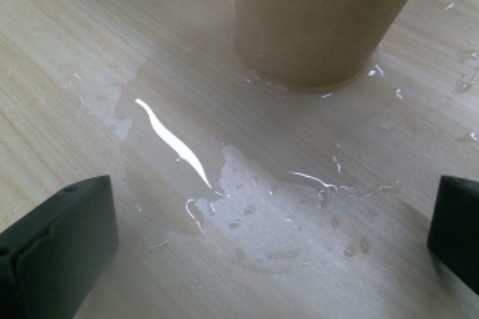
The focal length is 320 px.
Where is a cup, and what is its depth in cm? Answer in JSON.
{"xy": [309, 33], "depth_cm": 9.5}
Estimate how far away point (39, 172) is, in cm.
10.8
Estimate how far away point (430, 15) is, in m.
0.142
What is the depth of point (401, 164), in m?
0.108
